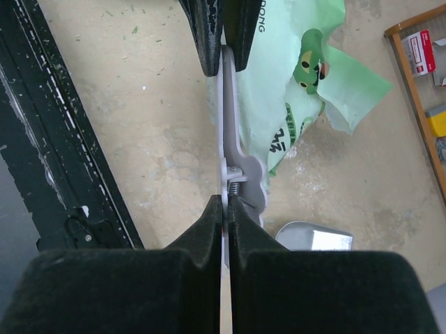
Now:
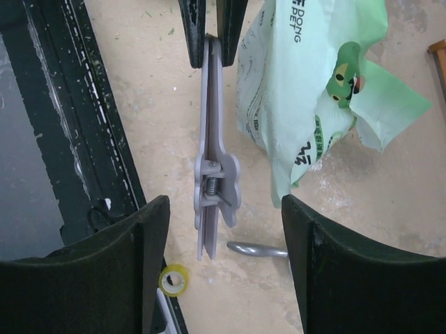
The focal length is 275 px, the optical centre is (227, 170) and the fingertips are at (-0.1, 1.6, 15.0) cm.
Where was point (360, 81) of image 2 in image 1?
[325, 66]
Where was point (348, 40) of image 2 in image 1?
[309, 27]
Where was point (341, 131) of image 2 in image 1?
[311, 116]
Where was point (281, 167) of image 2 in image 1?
[258, 155]
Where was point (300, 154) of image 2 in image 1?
[274, 141]
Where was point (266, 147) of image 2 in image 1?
[241, 136]
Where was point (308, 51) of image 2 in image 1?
[273, 40]
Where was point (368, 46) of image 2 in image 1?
[329, 32]
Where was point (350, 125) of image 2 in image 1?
[319, 110]
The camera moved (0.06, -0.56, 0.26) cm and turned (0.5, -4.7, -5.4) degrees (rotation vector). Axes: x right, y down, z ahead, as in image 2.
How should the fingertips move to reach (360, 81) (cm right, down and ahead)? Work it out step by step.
Same point in image 1: (325, 66)
Lens distortion: small
With the camera's turn undone = (325, 66) rotated by (-0.5, 4.7, 5.4) degrees = (361, 76)
Shift in y = 76 − 81 = -5 px, too small to triangulate
Estimated depth ≈ 31.9 cm
Right of the camera ≈ 15.6 cm
Down from the camera ≈ -10.5 cm
Offset = (right, down, depth) − fingertips = (15.6, -10.5, 31.9) − (-0.1, 1.6, 15.0) = (15.7, -12.1, 16.9) cm
Would closing now pinch that exact spot? no
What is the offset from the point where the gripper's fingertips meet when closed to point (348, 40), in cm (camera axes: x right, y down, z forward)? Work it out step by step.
Same point in image 1: (309, 27)
Lens distortion: small
With the camera's turn undone = (309, 27) rotated by (-0.5, 4.7, 5.4) degrees = (347, 35)
Shift in y = 35 − 40 = -5 px, too small to triangulate
Estimated depth ≈ 26.3 cm
Right of the camera ≈ 11.7 cm
Down from the camera ≈ -12.7 cm
Offset = (right, down, depth) − fingertips = (11.7, -12.7, 26.3) − (-0.1, 1.6, 15.0) = (11.8, -14.3, 11.3) cm
Would closing now pinch that exact spot? no
